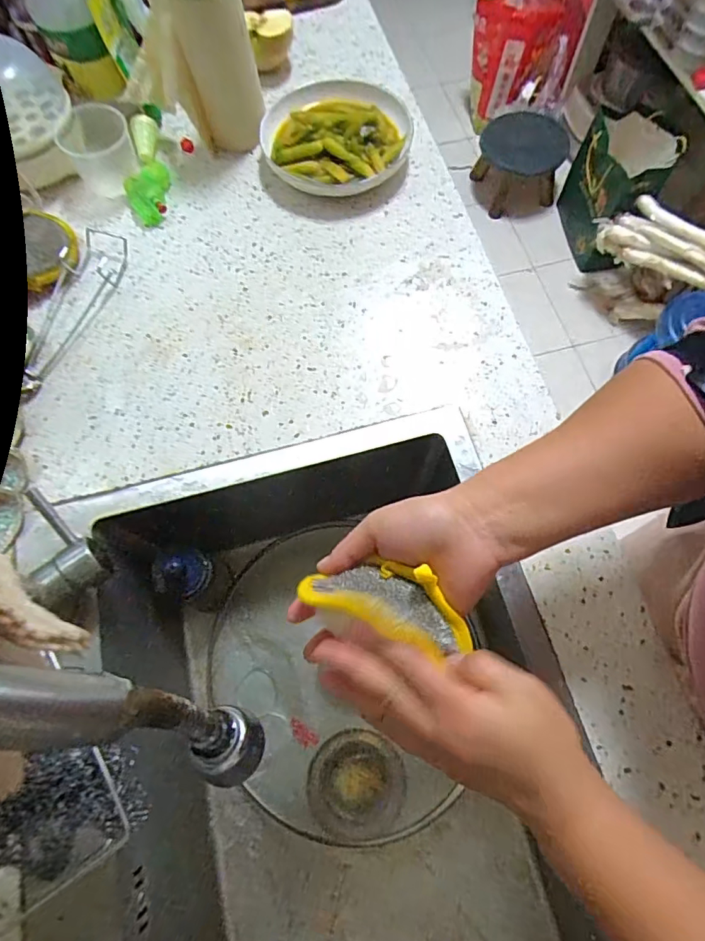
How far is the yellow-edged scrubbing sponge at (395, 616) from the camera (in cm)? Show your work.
Edge pixels: (296, 590), (472, 638)
Actual size ~ 11.4 cm
Size in the image = sqrt((472 - 296)**2 + (638 - 590)**2) = 182 px
Focal length ~ 490 px
Distance from the camera = focal length * actual size / size in the image = 490 * 11.4 / 182 = 30.7 cm
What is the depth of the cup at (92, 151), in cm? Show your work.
Edge pixels: (69, 118), (124, 193)
Actual size ~ 11.3 cm
Size in the image = sqrt((124 - 69)**2 + (193 - 118)**2) = 93 px
Distance from the camera = focal length * actual size / size in the image = 490 * 11.3 / 93 = 59.5 cm
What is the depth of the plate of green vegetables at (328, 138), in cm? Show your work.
Edge pixels: (260, 138), (412, 138)
Actual size ~ 19.3 cm
Size in the image = 412 - 260 = 152 px
Distance from the camera = focal length * actual size / size in the image = 490 * 19.3 / 152 = 62.2 cm
